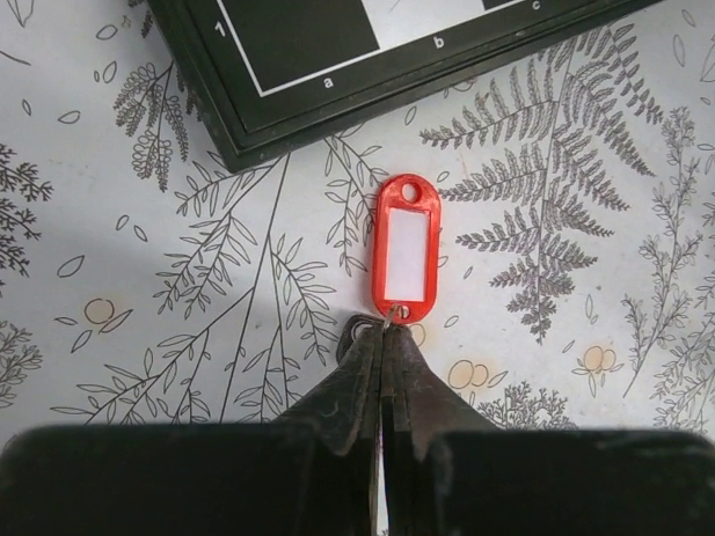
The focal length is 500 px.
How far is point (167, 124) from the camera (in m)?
0.140
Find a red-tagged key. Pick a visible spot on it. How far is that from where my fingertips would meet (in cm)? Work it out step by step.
Where the fingertips would meet: at (389, 341), depth ≈ 14.9 cm
Red-tagged key: at (409, 204), depth ≈ 16.2 cm
Ahead = object depth − fingertip depth = 16.2 − 14.9 = 1.3 cm
Right of the fingertips ≈ 0.6 cm
Down from the fingertips ≈ -4.3 cm
Total distance = √(ahead² + right² + down²) = √(1.3² + 0.6² + (-4.3)²) = 4.5 cm
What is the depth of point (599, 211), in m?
0.194
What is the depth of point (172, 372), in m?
0.148
